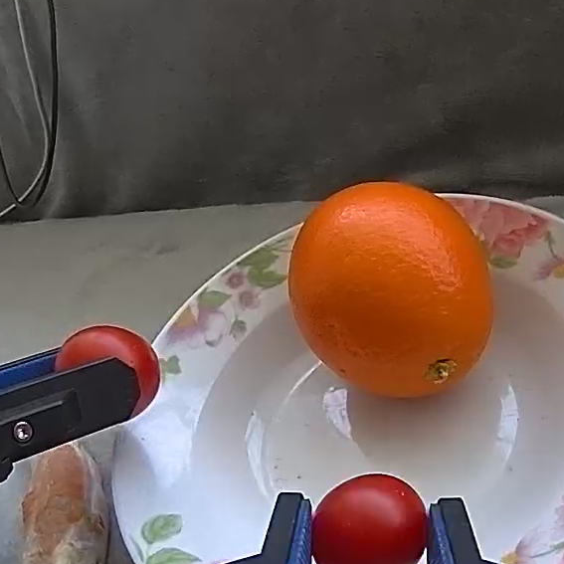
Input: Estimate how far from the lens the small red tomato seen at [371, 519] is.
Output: Looks like 12.0 cm.
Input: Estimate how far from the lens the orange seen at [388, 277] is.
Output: Looks like 17.1 cm.
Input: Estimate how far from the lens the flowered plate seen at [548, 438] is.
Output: Looks like 17.5 cm.
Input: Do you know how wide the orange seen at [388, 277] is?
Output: Around 6.2 cm, I'd say.
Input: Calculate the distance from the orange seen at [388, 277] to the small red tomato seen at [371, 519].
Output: Around 7.6 cm.
